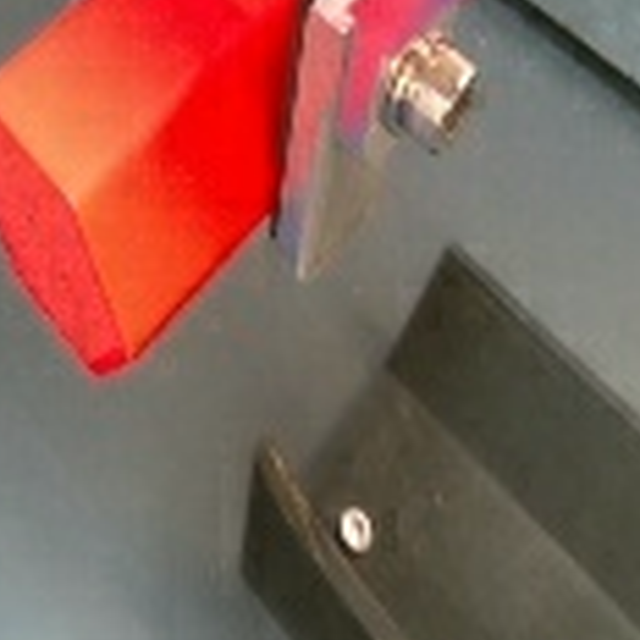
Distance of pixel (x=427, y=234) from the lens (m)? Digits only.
0.350

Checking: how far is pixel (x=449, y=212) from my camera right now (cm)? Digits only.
35.6

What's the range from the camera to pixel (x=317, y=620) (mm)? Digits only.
261

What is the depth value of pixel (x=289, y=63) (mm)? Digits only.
141

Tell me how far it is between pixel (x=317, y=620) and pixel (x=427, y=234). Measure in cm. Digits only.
13.5

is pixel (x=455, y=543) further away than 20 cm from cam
Yes

